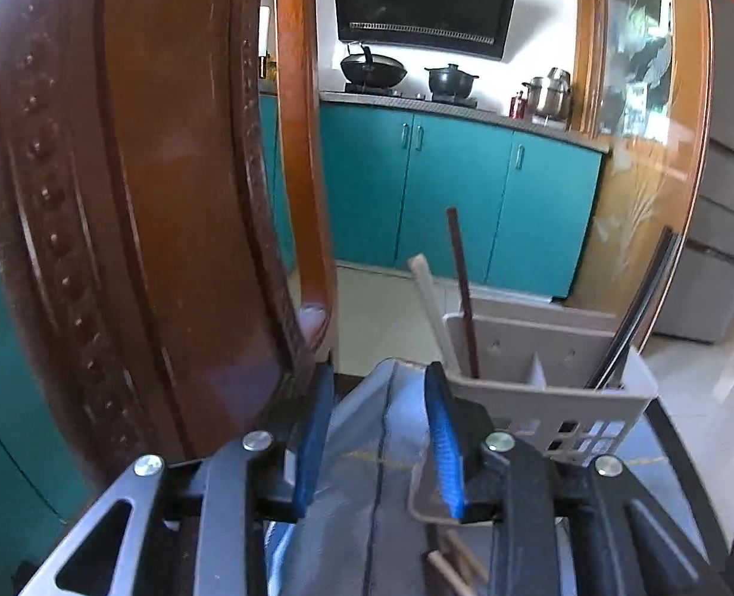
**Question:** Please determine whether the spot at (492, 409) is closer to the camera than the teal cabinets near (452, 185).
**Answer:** Yes.

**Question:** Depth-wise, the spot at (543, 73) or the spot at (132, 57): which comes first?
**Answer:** The spot at (132, 57).

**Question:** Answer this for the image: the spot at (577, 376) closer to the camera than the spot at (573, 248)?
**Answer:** Yes.

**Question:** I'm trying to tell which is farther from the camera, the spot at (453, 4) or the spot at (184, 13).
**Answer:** The spot at (453, 4).

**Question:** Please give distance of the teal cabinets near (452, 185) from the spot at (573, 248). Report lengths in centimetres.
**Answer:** 65.5 cm.

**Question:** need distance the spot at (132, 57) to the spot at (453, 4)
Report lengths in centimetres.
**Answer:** 196.8 cm.

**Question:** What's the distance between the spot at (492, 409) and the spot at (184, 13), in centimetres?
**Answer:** 23.8 cm.

